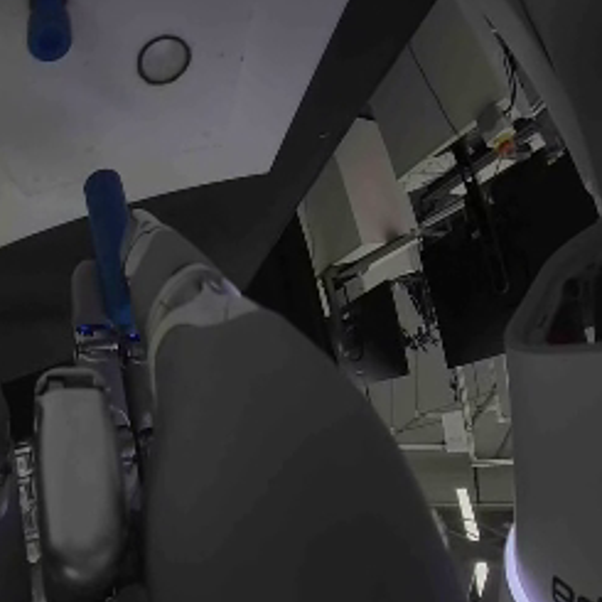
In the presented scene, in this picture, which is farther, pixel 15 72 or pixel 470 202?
pixel 470 202

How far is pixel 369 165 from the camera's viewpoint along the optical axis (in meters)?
1.491

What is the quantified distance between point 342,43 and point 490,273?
91.8 centimetres

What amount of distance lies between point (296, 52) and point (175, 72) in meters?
0.062

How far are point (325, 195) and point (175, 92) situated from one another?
1353mm

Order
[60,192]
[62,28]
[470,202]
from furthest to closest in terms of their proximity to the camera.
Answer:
[470,202]
[60,192]
[62,28]

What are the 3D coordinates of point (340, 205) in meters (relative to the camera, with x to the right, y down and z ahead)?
(0.172, -0.323, 1.420)

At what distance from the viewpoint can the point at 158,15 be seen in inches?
3.97

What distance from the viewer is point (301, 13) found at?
136 mm

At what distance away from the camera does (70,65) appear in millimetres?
96

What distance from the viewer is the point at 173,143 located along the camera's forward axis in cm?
17.1

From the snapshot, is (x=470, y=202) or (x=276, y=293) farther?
(x=276, y=293)

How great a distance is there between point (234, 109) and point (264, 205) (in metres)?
0.129

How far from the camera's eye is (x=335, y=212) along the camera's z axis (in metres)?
1.432

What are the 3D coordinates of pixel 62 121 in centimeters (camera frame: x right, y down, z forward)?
(-9.8, -6.9, 11.4)

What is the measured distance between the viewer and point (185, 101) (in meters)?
0.148

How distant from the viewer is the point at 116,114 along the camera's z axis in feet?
0.425
